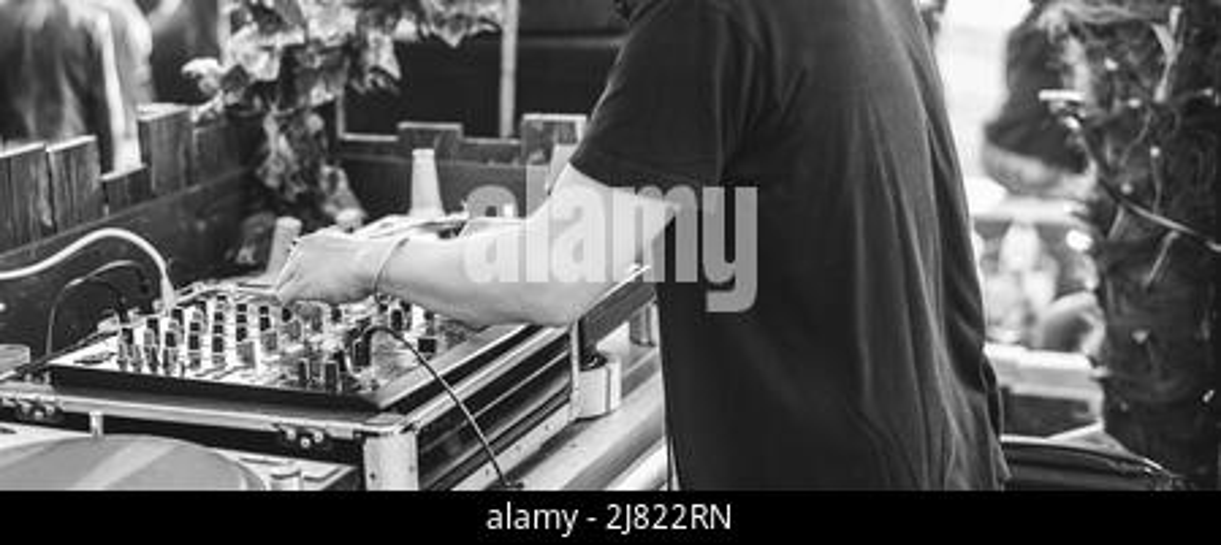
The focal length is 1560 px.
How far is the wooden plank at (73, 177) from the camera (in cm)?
238.7
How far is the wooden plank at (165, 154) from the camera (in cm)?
266.0
